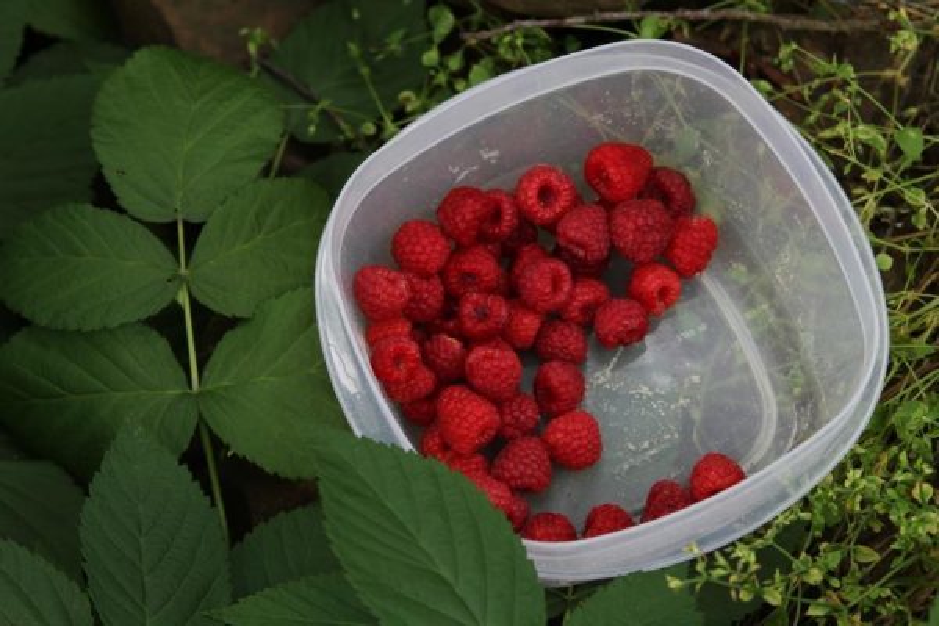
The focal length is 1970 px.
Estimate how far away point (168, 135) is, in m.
0.59
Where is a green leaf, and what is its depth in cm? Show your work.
Position in the image: (180, 133)
Edge pixels: (94, 144), (280, 121)
Apparent span = √((280 − 94)² + (144 − 121)²) = 187 px
Actual span ≈ 5.6 cm
Depth = focal length × actual span / apparent span = 1970 × 5.6 / 187 = 59.0 cm
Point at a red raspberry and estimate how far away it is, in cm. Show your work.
Position in the image: (465, 418)
Edge pixels: (445, 388), (484, 445)
Apparent span = √((484 − 445)² + (445 − 388)²) = 69 px
Actual span ≈ 2.1 cm
Depth = focal length × actual span / apparent span = 1970 × 2.1 / 69 = 60.0 cm
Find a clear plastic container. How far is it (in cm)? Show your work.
Position in the image: (725, 327)
Edge pixels: (424, 116), (847, 449)
Apparent span = √((847 − 424)² + (449 − 116)²) = 538 px
Actual span ≈ 16.7 cm
Depth = focal length × actual span / apparent span = 1970 × 16.7 / 538 = 61.2 cm
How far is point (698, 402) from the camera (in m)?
0.63
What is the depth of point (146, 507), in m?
0.54
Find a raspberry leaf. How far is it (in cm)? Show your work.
Position in the image: (271, 387)
Edge pixels: (268, 470), (276, 299)
Apparent span = √((276 − 268)² + (470 − 299)²) = 171 px
Actual span ≈ 5.0 cm
Depth = focal length × actual span / apparent span = 1970 × 5.0 / 171 = 57.6 cm
